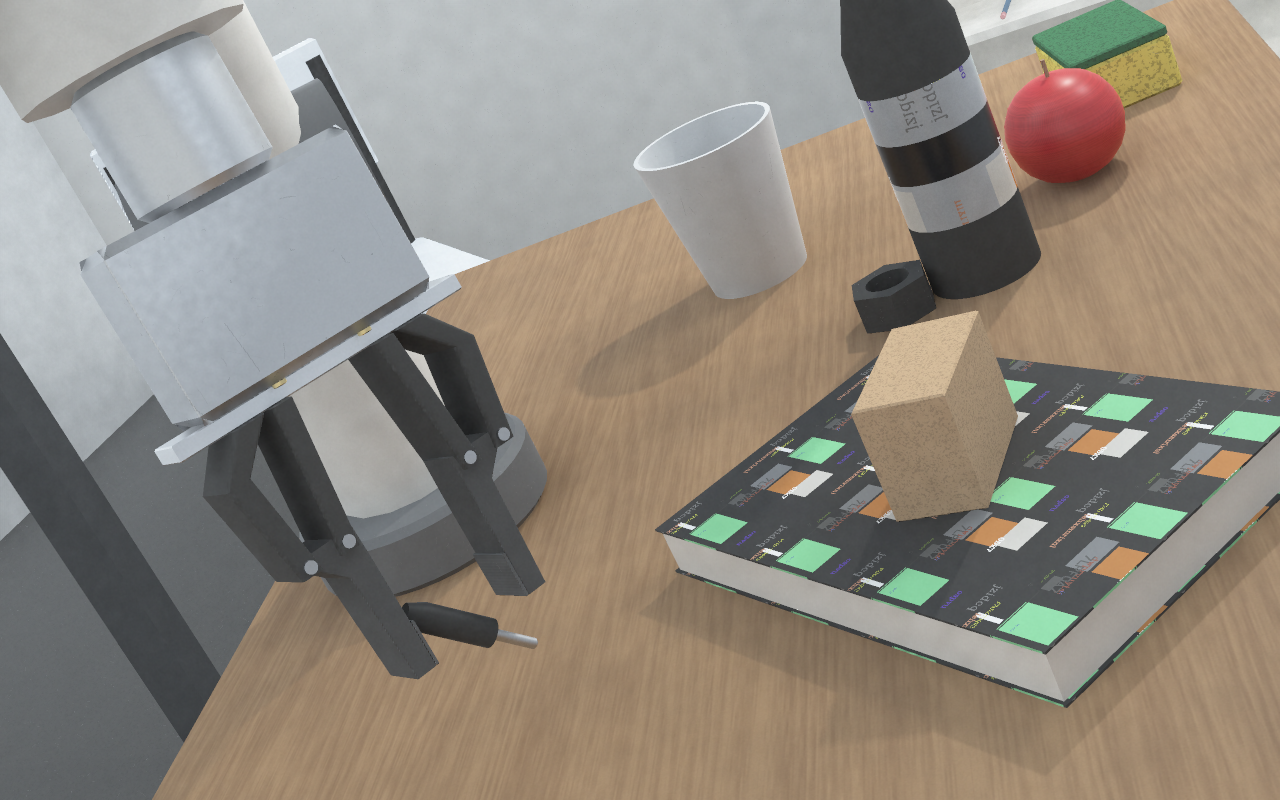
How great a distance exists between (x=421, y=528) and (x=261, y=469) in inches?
115.33

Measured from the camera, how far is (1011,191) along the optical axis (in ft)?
2.75

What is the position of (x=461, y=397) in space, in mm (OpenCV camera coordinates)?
(-61, -1, 561)

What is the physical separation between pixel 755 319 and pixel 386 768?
0.37 m

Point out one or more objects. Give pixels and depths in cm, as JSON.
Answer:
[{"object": "box", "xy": [936, 417], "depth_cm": 60.8}, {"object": "cup", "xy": [728, 198], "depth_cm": 95.3}]

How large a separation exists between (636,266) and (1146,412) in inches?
21.20

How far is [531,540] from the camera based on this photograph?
820mm

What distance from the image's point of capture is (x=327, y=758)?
715 mm

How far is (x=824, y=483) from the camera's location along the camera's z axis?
27.28 inches

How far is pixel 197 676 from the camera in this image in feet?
7.89

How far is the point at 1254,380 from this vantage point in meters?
0.67

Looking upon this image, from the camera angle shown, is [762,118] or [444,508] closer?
[444,508]

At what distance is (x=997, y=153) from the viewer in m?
0.83

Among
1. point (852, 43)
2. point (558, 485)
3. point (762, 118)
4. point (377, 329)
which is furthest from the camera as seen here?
point (762, 118)

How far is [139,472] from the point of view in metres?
4.00

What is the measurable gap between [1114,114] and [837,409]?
279 millimetres

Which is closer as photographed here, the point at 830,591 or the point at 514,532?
the point at 514,532

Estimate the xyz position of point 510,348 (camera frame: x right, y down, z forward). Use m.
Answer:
(-0.086, -0.034, 1.087)
